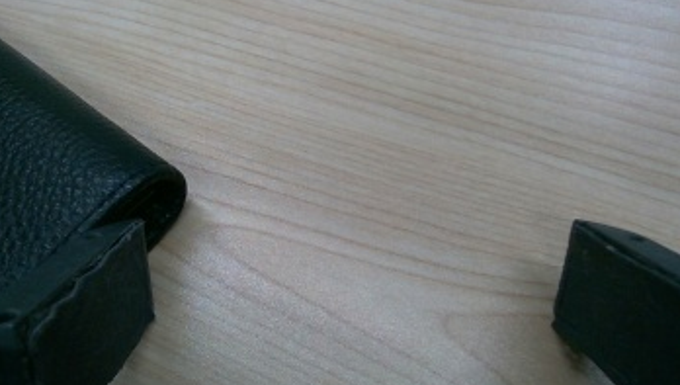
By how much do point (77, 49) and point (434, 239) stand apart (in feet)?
0.402

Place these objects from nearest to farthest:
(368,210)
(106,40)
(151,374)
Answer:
(151,374), (368,210), (106,40)

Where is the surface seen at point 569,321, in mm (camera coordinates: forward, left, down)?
(86, -45, 26)

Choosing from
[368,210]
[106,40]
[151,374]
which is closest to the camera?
[151,374]

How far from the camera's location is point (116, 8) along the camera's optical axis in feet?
0.458

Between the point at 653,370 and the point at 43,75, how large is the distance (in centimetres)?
13.3

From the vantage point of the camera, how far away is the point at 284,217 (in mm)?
104

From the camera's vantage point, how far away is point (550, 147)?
0.118 m

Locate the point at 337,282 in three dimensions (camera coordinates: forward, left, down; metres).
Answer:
(0.097, 0.001, 0.021)

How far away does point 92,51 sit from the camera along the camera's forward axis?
130 mm

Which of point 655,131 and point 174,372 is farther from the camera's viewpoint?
point 655,131

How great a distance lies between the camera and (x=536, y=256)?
10.2cm

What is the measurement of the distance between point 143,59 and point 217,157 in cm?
4.5

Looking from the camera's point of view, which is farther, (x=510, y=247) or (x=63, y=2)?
(x=63, y=2)

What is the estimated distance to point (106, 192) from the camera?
0.253 feet

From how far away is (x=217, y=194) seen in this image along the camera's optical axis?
10.7 centimetres

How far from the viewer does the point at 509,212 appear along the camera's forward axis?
0.354ft

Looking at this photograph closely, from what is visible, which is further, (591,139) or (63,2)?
(63,2)

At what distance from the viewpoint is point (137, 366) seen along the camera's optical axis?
0.281 feet

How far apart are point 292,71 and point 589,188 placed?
0.287ft

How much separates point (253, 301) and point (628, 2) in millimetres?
155

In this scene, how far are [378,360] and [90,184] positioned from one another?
6.8 cm

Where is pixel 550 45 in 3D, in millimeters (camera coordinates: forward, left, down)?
(138, -65, -46)
